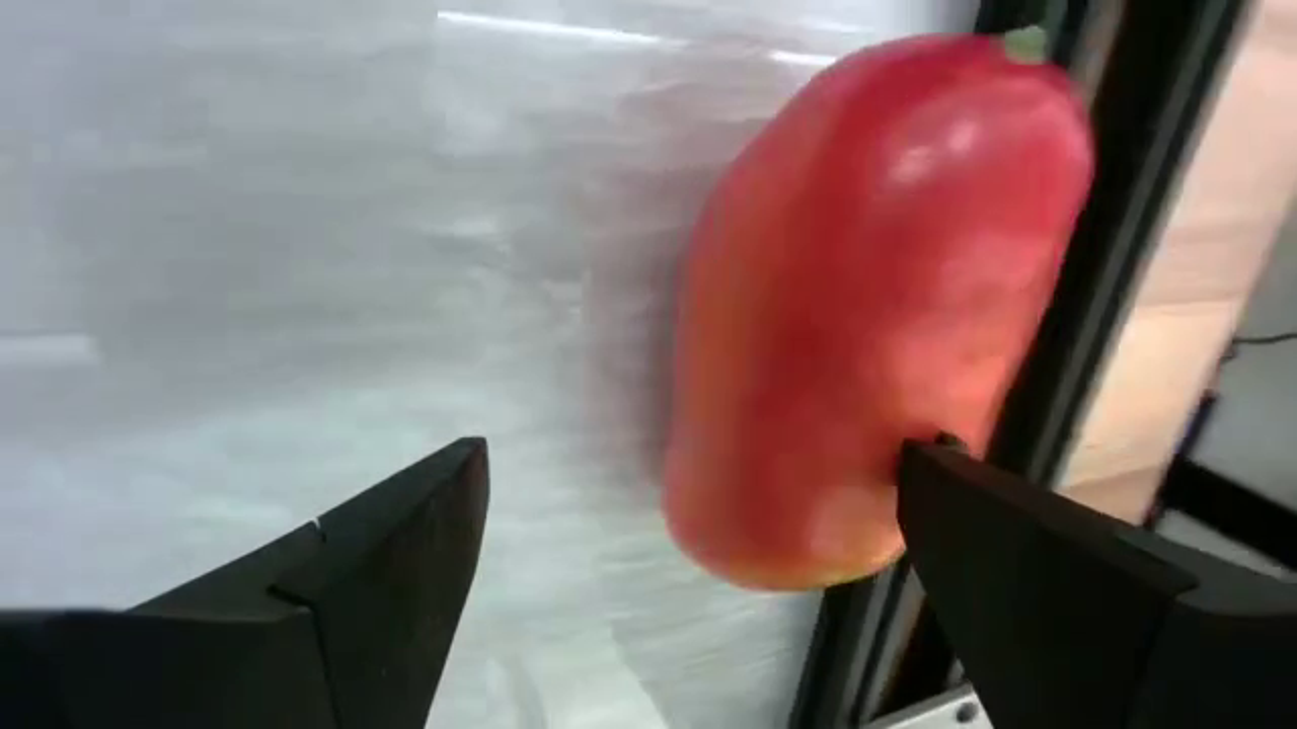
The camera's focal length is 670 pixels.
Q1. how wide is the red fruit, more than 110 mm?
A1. no

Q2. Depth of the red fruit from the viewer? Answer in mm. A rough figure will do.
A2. The depth of the red fruit is 102 mm.

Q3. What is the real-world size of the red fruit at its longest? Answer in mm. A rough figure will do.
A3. The length of the red fruit is about 106 mm.

